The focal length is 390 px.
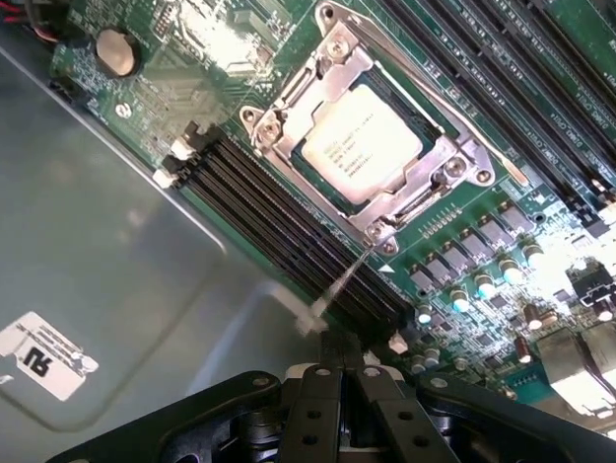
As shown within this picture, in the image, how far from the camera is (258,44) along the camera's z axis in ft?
0.549

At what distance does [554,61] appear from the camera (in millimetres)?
141

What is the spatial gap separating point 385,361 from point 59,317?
0.160m

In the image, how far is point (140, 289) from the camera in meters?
0.166

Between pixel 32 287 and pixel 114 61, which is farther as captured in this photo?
pixel 114 61

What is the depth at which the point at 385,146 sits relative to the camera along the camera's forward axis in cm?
16.6

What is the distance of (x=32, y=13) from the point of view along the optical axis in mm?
157

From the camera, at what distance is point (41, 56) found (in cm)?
20.2

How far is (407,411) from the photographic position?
85mm

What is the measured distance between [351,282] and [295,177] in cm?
6.6

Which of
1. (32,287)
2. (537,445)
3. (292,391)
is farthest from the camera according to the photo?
(32,287)

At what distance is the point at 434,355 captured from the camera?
21.8 cm

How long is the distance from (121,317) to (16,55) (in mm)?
151

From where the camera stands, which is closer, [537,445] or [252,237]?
[537,445]

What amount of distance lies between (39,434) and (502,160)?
0.630 feet

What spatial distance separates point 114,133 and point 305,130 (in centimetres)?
10.9

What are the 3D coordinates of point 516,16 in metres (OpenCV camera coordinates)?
(0.074, -0.077, 0.138)

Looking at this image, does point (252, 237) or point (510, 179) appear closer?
point (510, 179)

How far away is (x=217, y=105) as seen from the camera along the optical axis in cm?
18.5

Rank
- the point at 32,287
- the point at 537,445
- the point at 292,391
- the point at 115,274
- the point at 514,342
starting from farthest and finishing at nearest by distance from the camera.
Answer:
the point at 514,342, the point at 115,274, the point at 32,287, the point at 292,391, the point at 537,445

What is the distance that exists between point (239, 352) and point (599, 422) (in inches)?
6.67

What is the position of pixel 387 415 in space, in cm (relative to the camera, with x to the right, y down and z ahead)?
(1.7, 4.0, 8.4)

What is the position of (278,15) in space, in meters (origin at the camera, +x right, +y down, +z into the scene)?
(-0.012, -0.089, 0.160)
